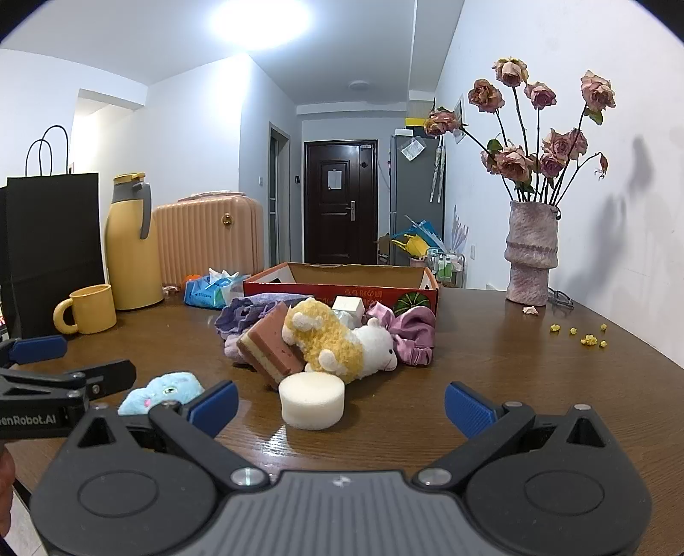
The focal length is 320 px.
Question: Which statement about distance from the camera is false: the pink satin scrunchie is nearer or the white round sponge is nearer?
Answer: the pink satin scrunchie is nearer

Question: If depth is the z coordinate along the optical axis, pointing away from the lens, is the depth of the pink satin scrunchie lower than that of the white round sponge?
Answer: no

